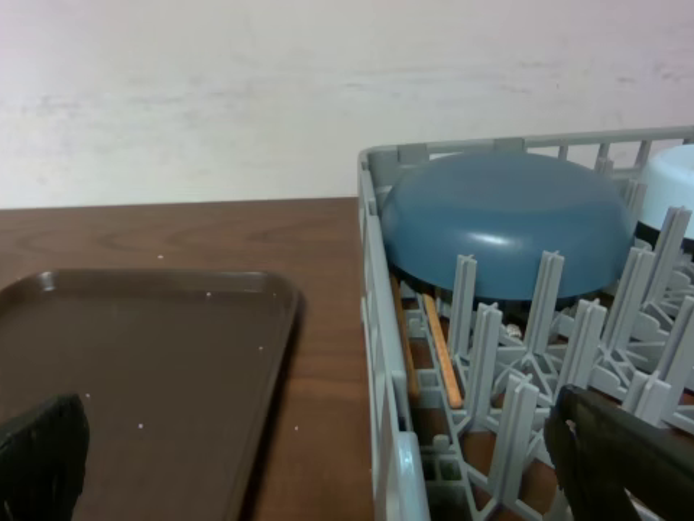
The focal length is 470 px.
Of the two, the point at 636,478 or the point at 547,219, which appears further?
the point at 547,219

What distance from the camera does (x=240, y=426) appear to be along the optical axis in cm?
30.4

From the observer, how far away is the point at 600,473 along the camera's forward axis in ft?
0.265

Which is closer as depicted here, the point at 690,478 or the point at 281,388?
the point at 690,478

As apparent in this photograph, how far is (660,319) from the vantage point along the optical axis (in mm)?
358

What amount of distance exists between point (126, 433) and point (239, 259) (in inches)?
9.03

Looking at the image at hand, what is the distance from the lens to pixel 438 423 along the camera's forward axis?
0.946 feet

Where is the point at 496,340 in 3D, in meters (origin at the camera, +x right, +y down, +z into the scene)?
(0.080, 0.043, 0.261)

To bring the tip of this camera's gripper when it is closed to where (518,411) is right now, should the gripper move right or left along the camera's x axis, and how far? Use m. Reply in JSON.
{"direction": "right", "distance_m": 0.084}

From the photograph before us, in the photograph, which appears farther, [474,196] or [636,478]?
[474,196]

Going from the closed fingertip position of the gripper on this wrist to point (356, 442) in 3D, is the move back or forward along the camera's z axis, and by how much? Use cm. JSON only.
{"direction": "forward", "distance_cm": 19.8}

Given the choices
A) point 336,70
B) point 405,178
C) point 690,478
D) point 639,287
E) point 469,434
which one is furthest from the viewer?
point 336,70

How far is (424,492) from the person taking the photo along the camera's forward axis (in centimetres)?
15.7

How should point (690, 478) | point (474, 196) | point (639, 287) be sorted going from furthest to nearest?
point (474, 196) → point (639, 287) → point (690, 478)

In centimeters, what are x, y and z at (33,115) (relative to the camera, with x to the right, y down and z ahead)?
(-41.3, -19.2, 58.3)

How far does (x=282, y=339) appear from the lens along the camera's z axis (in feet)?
1.204

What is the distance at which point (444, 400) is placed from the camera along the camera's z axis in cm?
29.7

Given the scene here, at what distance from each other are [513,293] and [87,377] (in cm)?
31.9

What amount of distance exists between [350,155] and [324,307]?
0.252m

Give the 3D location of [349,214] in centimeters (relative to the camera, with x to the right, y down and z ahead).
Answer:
(0.1, -5.6, 57.6)

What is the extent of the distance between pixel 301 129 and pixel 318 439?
39.9cm

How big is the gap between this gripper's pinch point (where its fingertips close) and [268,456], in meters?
0.213

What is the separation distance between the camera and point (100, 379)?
342 mm

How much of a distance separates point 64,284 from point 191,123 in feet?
0.827

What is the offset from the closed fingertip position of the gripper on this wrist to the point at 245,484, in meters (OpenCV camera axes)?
(-0.050, 0.093, 0.168)

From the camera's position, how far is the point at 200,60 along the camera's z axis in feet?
1.785
